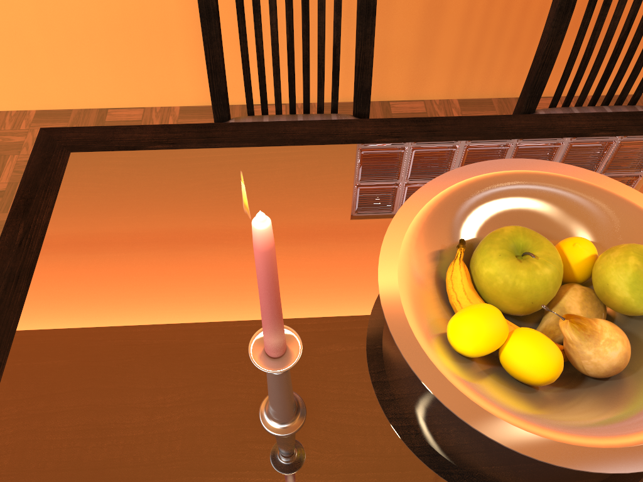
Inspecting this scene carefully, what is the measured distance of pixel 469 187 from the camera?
0.60 meters

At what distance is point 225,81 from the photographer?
98cm

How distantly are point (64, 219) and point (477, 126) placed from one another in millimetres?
543

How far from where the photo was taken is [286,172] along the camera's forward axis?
27.8 inches

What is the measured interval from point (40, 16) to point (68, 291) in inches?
44.3

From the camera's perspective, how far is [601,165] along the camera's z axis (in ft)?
2.37

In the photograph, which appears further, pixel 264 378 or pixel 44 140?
pixel 44 140

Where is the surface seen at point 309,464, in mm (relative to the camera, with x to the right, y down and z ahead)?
(-11, 196, 490)

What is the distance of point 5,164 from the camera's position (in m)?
1.51

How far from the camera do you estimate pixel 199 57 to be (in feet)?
5.04

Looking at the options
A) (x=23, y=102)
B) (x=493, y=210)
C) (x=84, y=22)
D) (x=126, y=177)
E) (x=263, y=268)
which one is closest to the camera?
(x=263, y=268)

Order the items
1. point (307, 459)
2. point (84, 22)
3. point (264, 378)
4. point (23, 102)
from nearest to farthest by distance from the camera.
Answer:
point (307, 459) → point (264, 378) → point (84, 22) → point (23, 102)

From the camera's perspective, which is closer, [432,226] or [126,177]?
[432,226]

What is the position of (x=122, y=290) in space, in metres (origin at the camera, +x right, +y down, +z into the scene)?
(-0.21, 0.05, 0.60)

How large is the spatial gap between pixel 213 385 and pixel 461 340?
0.78 ft

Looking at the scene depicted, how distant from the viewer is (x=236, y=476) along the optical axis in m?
0.48

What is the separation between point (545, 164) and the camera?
62 centimetres

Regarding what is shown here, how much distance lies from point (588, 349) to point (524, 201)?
18 centimetres

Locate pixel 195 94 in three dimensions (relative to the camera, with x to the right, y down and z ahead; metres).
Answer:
(-0.37, -0.43, 1.63)

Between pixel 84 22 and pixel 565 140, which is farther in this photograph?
pixel 84 22

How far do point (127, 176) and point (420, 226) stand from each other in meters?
0.37

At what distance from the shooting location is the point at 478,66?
5.29 feet

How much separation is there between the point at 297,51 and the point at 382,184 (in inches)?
38.2
